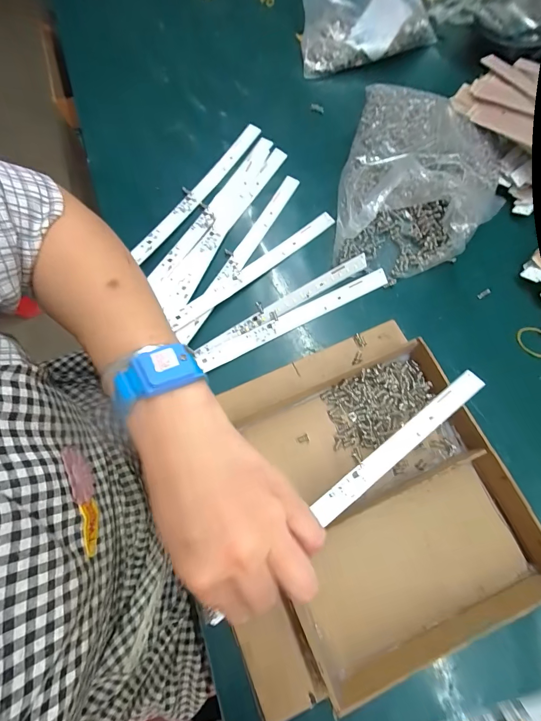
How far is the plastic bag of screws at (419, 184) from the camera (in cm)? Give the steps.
Endpoints: (391, 84), (391, 285)
Actual size ≈ 22.9 cm
Size in pixels = 285 - 84 = 201 px
Focal length ≈ 330 px
Distance from the camera = focal length * actual size / size in pixels = 330 * 22.9 / 201 = 37.6 cm
